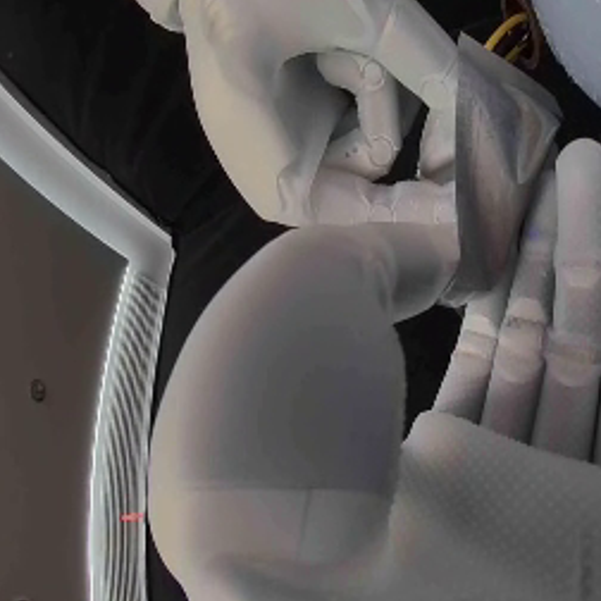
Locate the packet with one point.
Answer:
[492, 158]

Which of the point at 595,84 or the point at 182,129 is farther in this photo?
the point at 182,129

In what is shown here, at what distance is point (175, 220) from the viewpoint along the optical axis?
5.328 feet

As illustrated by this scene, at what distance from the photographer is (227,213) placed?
4.510 feet

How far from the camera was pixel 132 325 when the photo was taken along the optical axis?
1396mm

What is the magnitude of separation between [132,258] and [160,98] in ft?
1.981

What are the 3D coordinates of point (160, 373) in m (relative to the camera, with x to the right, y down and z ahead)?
(-0.611, 0.249, 1.376)

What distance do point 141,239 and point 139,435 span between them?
707 millimetres

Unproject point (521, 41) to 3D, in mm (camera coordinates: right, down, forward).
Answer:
(215, -221, 235)

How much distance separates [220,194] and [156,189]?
1.103 ft

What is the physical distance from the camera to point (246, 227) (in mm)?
1234

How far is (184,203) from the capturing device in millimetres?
1533

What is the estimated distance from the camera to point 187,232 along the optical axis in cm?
160.3

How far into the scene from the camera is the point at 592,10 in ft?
0.194

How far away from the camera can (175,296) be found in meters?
1.478

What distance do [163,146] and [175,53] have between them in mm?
355
